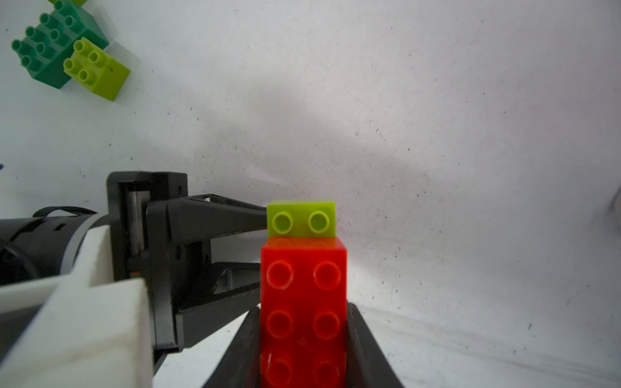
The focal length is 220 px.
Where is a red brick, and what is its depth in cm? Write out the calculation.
Pixel: (302, 268)
Edges: (260, 312), (346, 313)
Span in pixels = sqrt((346 - 260)^2 + (313 - 312)^2) = 86 px
Actual span ≈ 3.1 cm
Depth = focal length * actual span / span in pixels = 220 * 3.1 / 86 = 7.9 cm
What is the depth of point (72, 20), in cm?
17.8
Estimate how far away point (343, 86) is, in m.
0.174
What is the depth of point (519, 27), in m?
0.164
